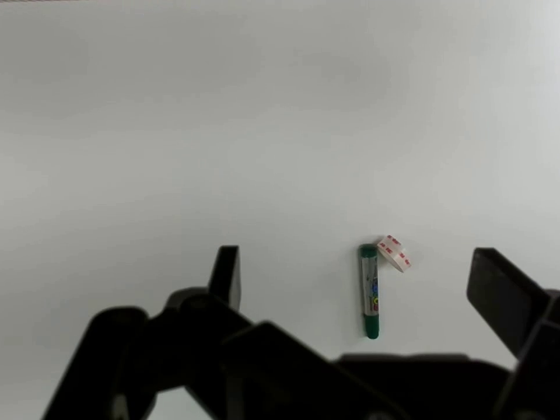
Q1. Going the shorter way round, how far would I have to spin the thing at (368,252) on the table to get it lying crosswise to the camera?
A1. 84 degrees

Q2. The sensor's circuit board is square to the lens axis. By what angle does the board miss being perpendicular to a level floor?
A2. 74 degrees

